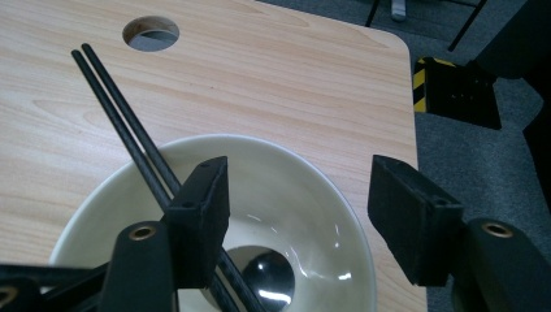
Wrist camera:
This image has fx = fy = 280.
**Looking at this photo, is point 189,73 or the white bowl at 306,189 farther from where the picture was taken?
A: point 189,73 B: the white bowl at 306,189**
A

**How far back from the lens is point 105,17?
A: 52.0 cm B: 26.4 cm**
B

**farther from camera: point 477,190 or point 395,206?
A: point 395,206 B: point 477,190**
B

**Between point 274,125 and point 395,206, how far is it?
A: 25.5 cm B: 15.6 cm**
B

